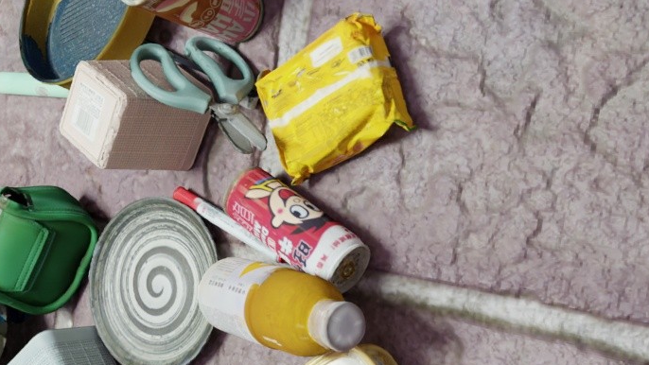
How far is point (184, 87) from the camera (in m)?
0.854
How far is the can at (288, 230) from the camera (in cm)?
75.0
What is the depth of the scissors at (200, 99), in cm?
77.4
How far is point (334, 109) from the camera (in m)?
0.718
